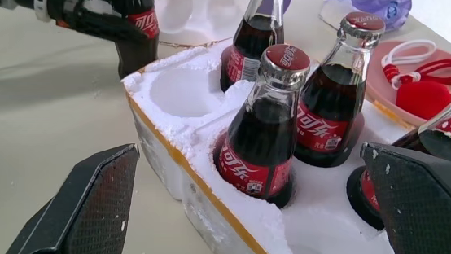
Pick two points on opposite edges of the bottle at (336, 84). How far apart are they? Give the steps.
Real span ≈ 12.1 cm
Endpoints: (319, 166), (353, 12)
Apparent span = √((353 − 319)² + (166 − 12)²) = 158 px
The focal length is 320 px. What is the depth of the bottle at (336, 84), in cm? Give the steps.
Distance from the camera = focal length × real span / apparent span = 320 × 12.1 / 158 = 24.5 cm
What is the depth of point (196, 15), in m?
0.46
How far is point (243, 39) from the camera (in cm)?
29.8
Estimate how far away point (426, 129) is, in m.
0.21
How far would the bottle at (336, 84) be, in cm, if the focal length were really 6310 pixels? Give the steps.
Distance from the camera = focal length × real span / apparent span = 6310 × 12.1 / 158 = 483.2 cm
